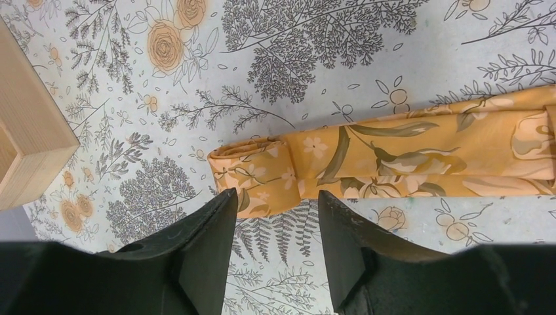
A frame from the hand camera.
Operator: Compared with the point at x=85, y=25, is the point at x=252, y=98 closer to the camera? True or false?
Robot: true
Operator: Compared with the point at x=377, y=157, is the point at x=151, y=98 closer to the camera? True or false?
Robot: false
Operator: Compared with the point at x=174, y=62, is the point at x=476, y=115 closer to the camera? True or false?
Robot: true
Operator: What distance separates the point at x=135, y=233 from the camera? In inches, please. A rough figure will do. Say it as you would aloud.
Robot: twelve inches
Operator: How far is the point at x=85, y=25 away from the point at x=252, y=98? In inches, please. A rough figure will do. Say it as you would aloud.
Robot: eight inches
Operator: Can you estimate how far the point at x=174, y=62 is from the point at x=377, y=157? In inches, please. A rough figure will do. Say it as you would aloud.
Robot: seven inches
